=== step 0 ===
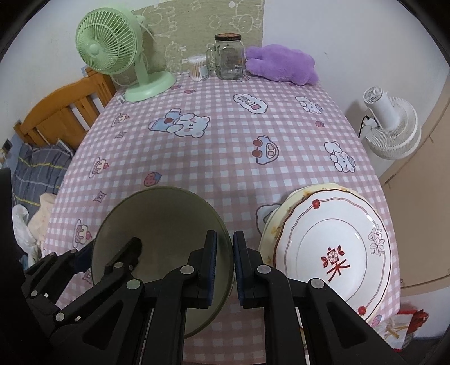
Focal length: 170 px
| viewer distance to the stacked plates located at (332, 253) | 17.6cm |
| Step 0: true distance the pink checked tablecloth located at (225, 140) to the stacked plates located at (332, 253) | 25.1cm |
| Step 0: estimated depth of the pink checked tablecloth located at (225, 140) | 30.4cm |
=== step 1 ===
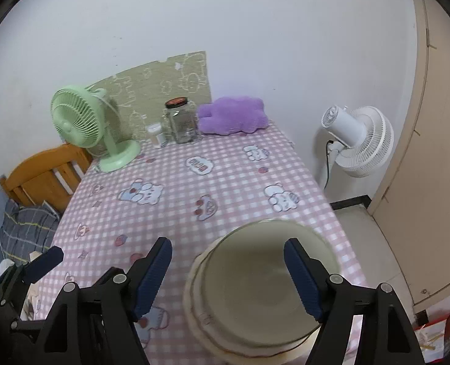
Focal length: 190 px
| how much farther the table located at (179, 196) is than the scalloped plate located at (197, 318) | 23.6cm |
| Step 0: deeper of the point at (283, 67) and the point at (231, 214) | The point at (283, 67) |
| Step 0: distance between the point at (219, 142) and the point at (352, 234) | 26.4cm |
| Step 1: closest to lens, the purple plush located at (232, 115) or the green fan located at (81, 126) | The green fan |
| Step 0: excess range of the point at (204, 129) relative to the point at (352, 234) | 13.8cm |
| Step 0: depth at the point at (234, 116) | 33.7cm |
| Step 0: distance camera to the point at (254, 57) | 40.0cm |
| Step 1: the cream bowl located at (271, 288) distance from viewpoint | 15.5cm |
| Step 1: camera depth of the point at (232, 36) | 47.4cm |
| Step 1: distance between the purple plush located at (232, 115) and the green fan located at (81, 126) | 45.0cm |
